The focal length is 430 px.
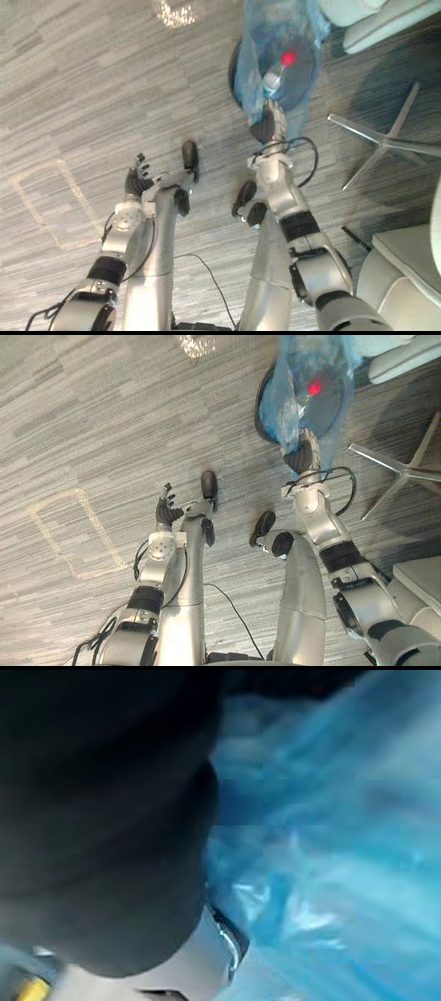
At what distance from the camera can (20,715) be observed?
0.292 ft

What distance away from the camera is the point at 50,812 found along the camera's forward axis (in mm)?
96

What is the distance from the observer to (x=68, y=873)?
11.0 cm

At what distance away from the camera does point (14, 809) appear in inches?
3.73

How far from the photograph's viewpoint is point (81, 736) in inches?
3.54

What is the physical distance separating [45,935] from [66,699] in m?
0.063

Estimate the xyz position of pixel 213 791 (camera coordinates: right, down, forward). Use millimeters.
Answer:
(-1, -9, 90)

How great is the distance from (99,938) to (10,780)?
42mm

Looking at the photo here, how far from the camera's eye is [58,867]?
10.8cm

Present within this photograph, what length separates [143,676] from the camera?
91mm

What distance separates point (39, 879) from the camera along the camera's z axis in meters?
0.109

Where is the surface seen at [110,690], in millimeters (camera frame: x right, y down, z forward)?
(-21, -28, 88)

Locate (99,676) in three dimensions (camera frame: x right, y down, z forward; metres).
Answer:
(-0.023, -0.030, 0.086)

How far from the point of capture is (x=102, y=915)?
0.366 feet
